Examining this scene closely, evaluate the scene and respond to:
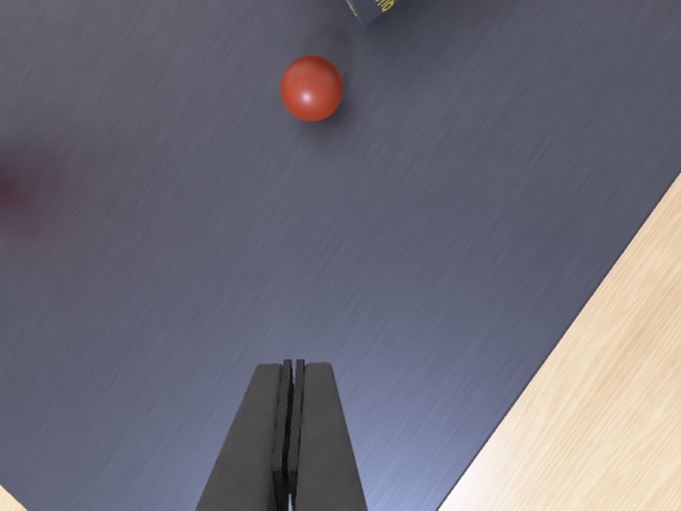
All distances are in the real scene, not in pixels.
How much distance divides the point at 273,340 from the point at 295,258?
5.7cm

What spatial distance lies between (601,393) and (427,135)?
2.782 feet

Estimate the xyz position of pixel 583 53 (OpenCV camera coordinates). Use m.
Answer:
(0.145, -0.121, 0.322)

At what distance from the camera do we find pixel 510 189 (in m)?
0.331

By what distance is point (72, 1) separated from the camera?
40.6 cm

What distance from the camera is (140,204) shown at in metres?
0.390

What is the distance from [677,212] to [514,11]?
0.817 metres

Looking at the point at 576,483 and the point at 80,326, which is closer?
the point at 80,326

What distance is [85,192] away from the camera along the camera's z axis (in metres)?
0.400

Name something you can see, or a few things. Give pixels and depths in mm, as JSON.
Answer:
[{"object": "ball", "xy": [311, 88], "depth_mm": 321}]

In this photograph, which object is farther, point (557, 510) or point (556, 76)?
point (557, 510)

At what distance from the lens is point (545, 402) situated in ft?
3.338

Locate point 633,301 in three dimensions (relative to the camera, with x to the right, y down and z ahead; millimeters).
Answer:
(537, 84, 986)

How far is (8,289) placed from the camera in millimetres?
415

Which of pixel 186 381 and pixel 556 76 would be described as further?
pixel 186 381

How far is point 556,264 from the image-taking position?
324mm

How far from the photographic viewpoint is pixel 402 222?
1.133ft

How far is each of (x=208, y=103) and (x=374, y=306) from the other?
18.4cm
